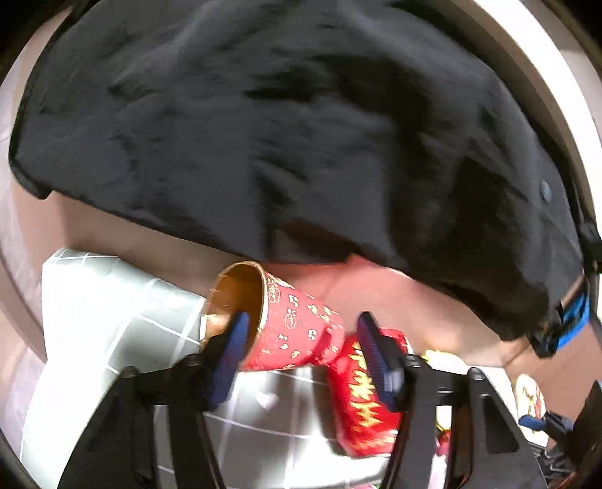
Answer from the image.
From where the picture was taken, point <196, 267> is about 16.8 cm away.
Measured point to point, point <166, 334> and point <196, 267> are 5.8 cm apart.
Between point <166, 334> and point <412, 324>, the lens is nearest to point <166, 334>.
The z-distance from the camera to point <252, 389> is 14.3 cm.
